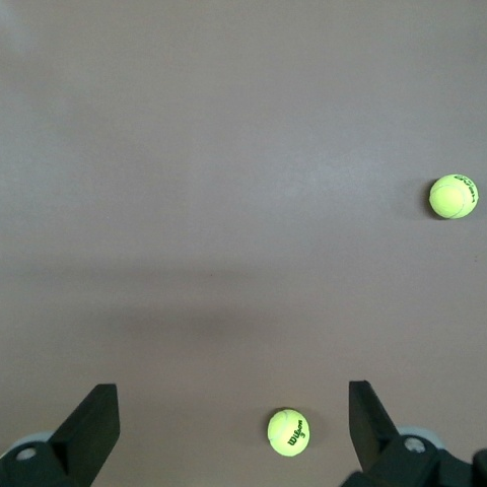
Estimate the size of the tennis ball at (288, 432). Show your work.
Real size ≈ 6.8 cm
Edge pixels: (267, 432), (309, 432)
Size in the image = 309 − 267 = 42 px
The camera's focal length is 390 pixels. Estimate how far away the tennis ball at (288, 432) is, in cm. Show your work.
Distance = focal length × real size / size in the image = 390 × 6.8 / 42 = 63.1 cm
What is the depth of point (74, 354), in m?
0.669
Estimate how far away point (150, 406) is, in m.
0.673
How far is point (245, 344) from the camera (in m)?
0.658
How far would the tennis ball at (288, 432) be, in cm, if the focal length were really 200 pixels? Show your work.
Distance = focal length × real size / size in the image = 200 × 6.8 / 42 = 32.4 cm
